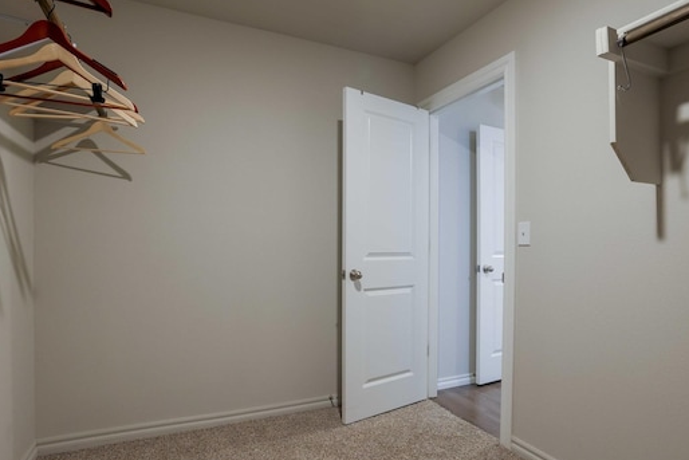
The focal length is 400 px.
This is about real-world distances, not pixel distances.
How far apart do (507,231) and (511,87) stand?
2.49 ft

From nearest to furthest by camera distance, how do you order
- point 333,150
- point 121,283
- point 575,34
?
1. point 575,34
2. point 121,283
3. point 333,150

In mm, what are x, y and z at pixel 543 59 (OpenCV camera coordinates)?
(970, -825, 1968)

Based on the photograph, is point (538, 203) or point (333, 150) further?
point (333, 150)

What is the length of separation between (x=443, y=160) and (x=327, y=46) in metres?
1.18

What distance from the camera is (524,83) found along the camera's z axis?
6.79 feet

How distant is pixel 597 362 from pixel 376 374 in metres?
1.25

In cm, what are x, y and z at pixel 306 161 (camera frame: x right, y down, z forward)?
(-25, -44, 263)

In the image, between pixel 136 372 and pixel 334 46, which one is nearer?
pixel 136 372

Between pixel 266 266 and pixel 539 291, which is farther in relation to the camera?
pixel 266 266

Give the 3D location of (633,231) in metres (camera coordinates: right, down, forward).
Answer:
(1.14, 0.01, 1.55)

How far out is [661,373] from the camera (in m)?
1.43

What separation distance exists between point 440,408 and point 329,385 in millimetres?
762

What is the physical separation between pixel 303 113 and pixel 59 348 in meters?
1.93

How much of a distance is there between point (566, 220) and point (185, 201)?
201cm

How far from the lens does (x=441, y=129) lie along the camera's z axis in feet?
10.3

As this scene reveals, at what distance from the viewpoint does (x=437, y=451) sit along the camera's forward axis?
2.01 meters

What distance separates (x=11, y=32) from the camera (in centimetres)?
195

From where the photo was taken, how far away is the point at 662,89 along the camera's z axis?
58.9 inches

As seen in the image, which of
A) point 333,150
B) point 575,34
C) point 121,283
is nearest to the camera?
point 575,34

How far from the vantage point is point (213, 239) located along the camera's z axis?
2.37 metres

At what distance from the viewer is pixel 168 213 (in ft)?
7.48

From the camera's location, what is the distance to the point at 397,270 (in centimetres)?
259
